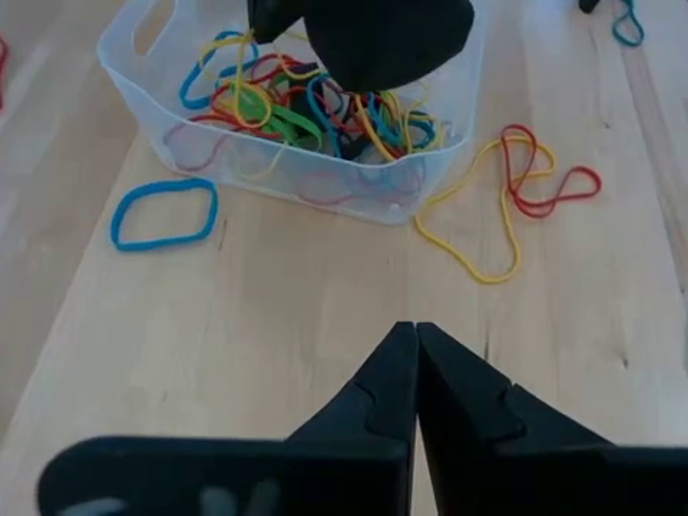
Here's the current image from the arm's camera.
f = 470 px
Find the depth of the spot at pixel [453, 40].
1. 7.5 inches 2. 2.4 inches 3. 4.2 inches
1

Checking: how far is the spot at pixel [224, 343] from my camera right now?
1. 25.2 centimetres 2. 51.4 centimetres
1

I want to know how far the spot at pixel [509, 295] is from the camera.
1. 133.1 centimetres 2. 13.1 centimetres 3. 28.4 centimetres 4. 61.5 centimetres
3

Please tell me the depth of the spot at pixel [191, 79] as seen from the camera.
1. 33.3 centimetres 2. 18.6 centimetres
1

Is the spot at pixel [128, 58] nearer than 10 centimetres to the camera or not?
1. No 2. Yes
1

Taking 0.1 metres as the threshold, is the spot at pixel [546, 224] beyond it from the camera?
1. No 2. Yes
2

